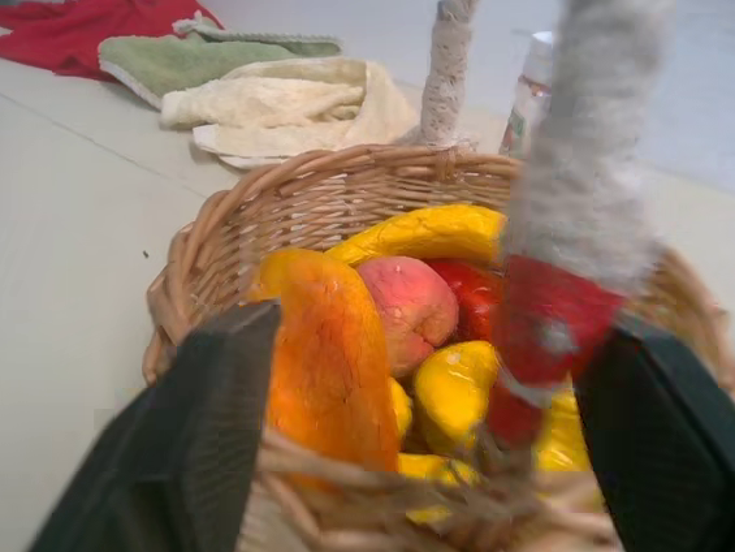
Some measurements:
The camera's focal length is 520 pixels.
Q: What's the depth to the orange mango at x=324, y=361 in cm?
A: Roughly 16.9cm.
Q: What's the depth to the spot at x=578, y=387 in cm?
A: Roughly 8.5cm.
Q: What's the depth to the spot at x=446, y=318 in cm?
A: Roughly 23.5cm.
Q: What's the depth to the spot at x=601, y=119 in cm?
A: Roughly 6.9cm.
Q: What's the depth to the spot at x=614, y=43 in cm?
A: Roughly 6.6cm.
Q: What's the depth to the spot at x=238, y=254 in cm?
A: Roughly 23.4cm.
